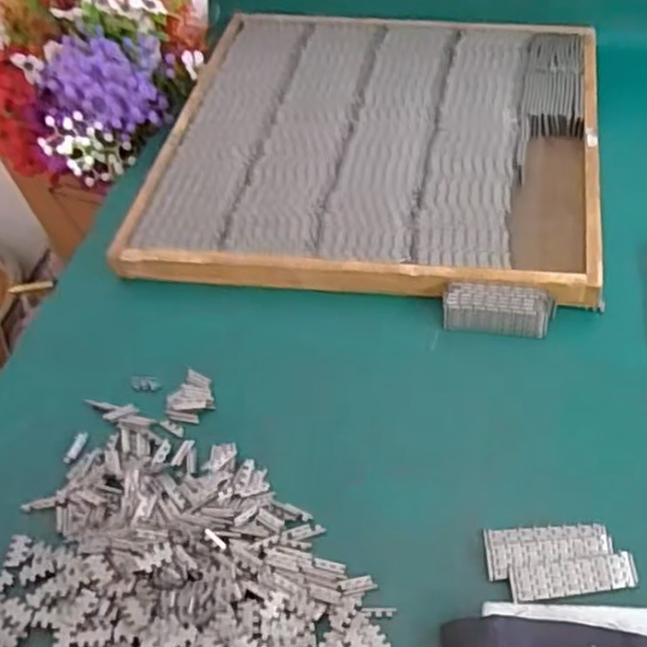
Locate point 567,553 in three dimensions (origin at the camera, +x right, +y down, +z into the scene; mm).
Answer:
(153, 144, 424)

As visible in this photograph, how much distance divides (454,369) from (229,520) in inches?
7.87

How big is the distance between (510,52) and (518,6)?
81 mm

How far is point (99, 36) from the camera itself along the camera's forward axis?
0.814 metres

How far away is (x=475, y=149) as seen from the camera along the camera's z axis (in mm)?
679

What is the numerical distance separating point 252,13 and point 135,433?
54.0cm

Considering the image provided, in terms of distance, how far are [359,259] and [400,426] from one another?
0.151 meters

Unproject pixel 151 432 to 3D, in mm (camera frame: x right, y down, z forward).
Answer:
(-119, 80, 536)

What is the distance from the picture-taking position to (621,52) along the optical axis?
2.536 feet

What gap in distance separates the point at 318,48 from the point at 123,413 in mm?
460

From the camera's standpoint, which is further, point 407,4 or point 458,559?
point 407,4

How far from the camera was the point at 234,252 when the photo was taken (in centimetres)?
62.5

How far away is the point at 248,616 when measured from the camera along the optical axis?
0.420 metres

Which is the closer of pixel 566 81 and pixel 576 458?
pixel 576 458

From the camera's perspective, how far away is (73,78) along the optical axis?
77.5cm

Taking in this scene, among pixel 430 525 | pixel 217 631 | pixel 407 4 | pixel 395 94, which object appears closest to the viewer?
pixel 217 631

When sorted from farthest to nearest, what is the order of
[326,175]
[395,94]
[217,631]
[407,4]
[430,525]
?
[407,4]
[395,94]
[326,175]
[430,525]
[217,631]

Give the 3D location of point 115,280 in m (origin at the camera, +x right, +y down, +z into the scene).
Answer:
(-0.168, -0.031, 0.654)

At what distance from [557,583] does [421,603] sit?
0.278ft

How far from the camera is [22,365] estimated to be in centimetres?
60.3

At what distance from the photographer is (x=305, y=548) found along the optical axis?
0.456m

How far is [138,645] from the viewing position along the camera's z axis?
41.8cm

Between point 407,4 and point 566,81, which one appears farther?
point 407,4
